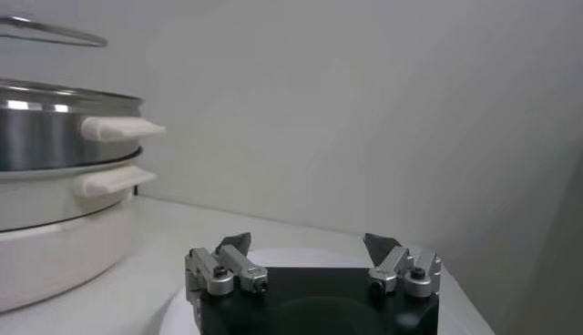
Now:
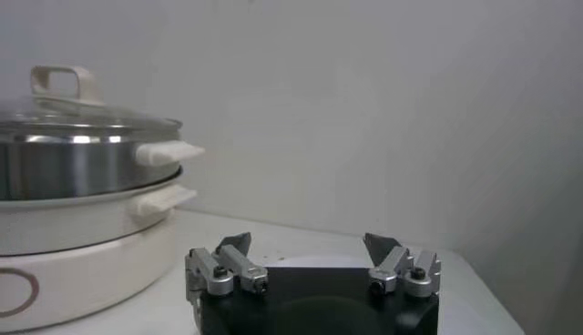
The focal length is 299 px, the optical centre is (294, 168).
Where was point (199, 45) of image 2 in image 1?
[171, 20]
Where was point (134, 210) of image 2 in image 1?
[78, 191]
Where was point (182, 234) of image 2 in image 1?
[144, 222]
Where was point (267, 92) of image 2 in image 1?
[242, 75]
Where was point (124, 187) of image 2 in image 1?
[68, 164]
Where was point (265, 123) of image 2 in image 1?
[239, 108]
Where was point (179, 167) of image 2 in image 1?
[139, 148]
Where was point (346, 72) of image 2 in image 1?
[325, 58]
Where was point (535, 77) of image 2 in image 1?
[513, 74]
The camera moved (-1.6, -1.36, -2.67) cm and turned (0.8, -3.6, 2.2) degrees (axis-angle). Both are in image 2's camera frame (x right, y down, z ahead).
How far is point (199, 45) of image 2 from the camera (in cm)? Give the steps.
Same point in image 1: (171, 20)
Lens distortion: small
Without the rotation = (171, 20) rotated by (-0.8, 3.6, -2.2) degrees = (188, 33)
Parallax in y = 33 - 45 = -12 px
Pixels from centre = 33 - 168 = -135 px
Depth = (focal length * move down - pixels from centre * move ahead) / parallax = (299 * (-1.36) - (-135) * (-2.67)) / (-12) = (-406.64 - 360.45) / (-12) = -767.09 / (-12) = 63.9 cm
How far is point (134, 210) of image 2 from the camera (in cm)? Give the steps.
Same point in image 1: (78, 191)
Lens distortion: small
Without the rotation = (78, 191) rotated by (-0.8, 3.6, -2.2) degrees = (106, 202)
Parallax in x = 106 - 134 = -28 px
Pixels from centre = 106 - 294 = -188 px
Depth = (focal length * move right - pixels from centre * move ahead) / parallax = (299 * (-1.6) - (-188) * (-2.67)) / (-28) = (-478.4 - 501.96) / (-28) = -980.36 / (-28) = 35.0 cm
